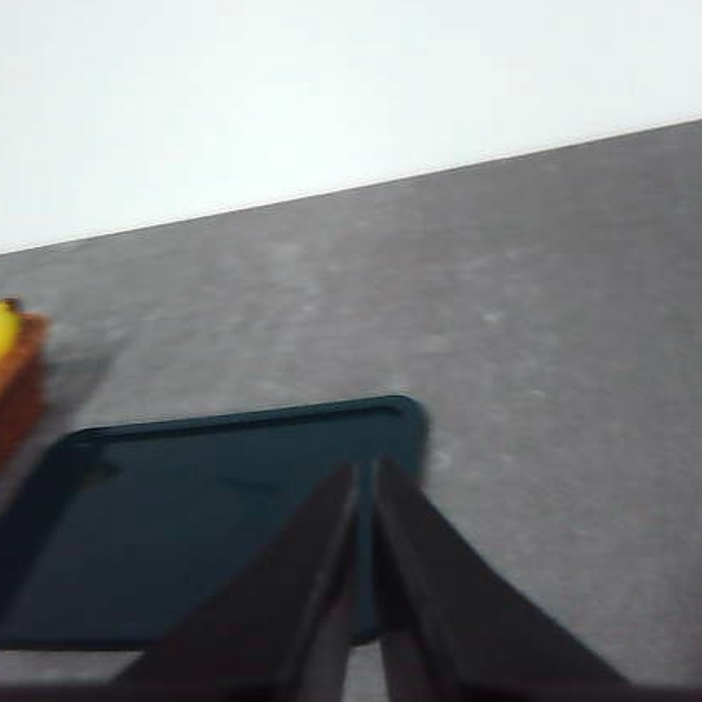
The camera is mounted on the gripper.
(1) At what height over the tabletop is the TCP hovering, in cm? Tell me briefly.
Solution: The tips are 20.8 cm up.
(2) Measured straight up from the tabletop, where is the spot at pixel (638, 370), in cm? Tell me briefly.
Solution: It's 0.0 cm up.
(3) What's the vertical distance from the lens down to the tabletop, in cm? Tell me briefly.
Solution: It's 29.6 cm up.
